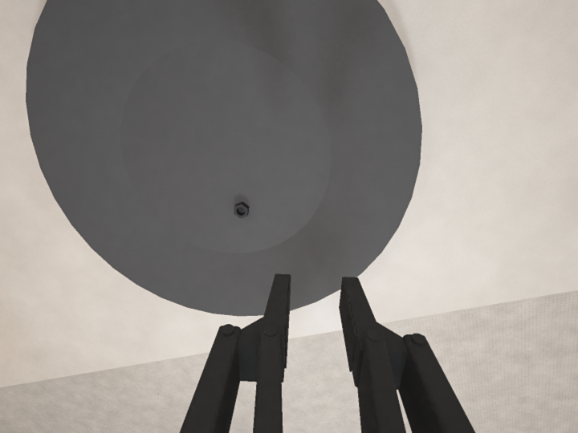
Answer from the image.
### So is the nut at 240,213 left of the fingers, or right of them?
Pretty sure it's left.

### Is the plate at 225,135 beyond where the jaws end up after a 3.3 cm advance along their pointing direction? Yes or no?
Yes.

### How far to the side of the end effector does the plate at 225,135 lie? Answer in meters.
0.057 m to the left, more or less.

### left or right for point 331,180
For point 331,180, it's right.

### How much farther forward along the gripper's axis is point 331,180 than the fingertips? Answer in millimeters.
74 mm in the pointing direction.

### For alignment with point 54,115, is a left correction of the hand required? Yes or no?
Yes.

